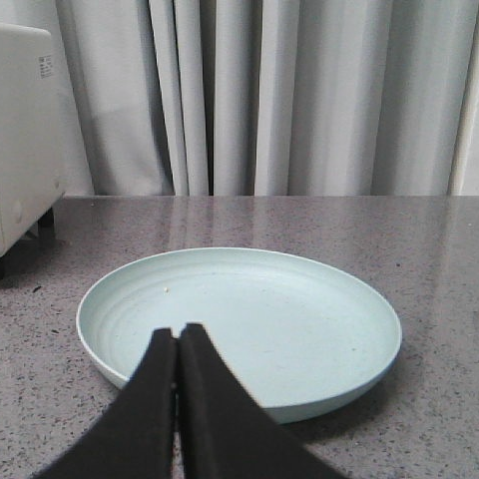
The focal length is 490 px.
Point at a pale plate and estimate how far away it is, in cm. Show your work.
Location: (303, 333)
Edge pixels: (86, 295), (392, 362)
Size in pixels = sqrt((392 - 86)^2 + (362 - 295)^2) = 313 px
True size ≈ 19.1 cm
Distance from the camera = focal length * true size / size in pixels = 490 * 19.1 / 313 = 29.9 cm
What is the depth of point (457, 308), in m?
0.36
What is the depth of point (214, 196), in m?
0.66
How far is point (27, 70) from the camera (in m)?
0.44
